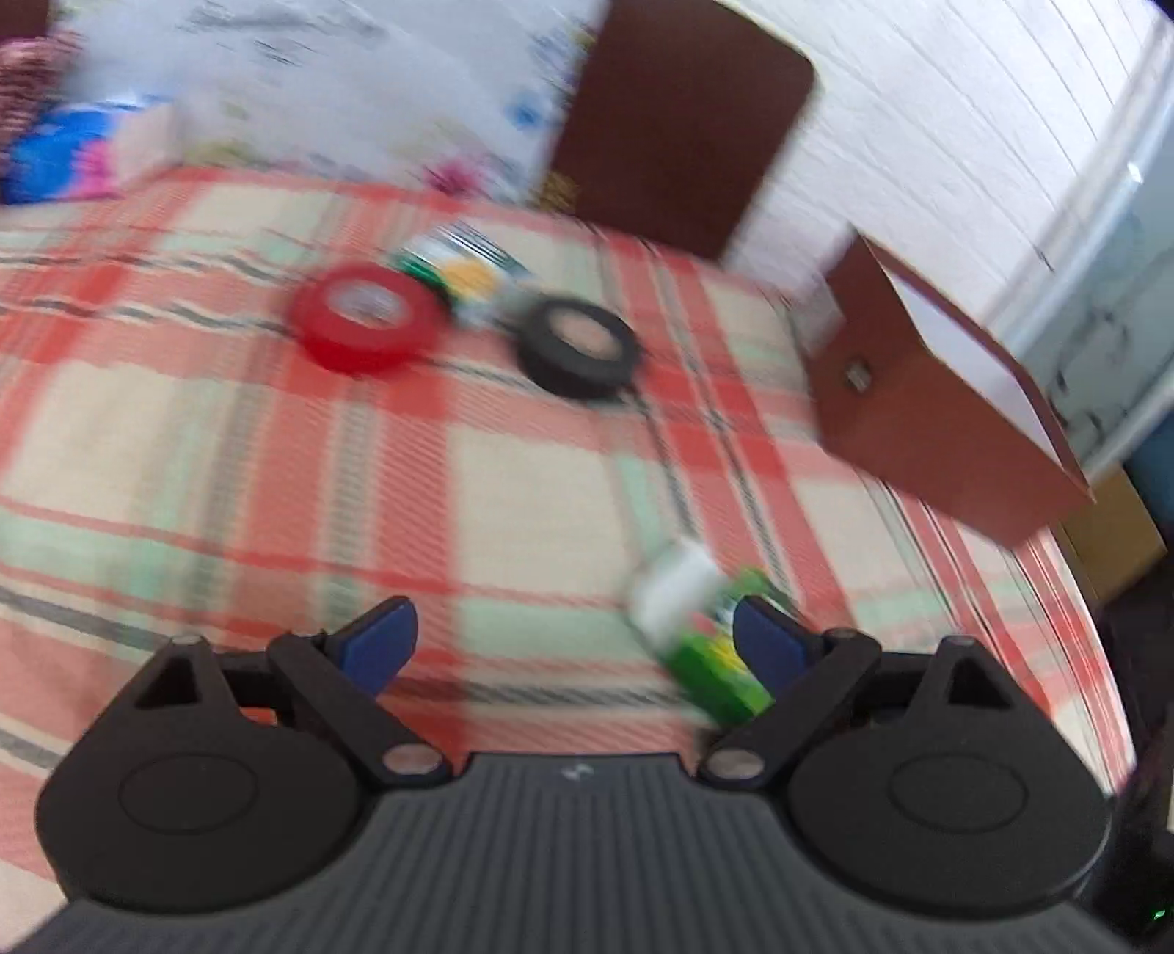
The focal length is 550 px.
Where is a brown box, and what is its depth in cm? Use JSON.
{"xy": [923, 402], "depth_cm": 29.9}
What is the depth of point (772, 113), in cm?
39.0
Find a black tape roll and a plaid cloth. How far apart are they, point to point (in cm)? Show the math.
Black tape roll: at (577, 349), depth ≈ 29.0 cm
Plaid cloth: at (189, 475), depth ≈ 17.3 cm
Offset across the image ≈ 16.4 cm
Depth offset = 29.0 − 17.3 = 11.7 cm
Total distance = √(offset across the image² + depth offset²) = √(16.4² + 11.7²) = 20.1 cm
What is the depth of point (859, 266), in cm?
36.8
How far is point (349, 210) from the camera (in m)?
0.328
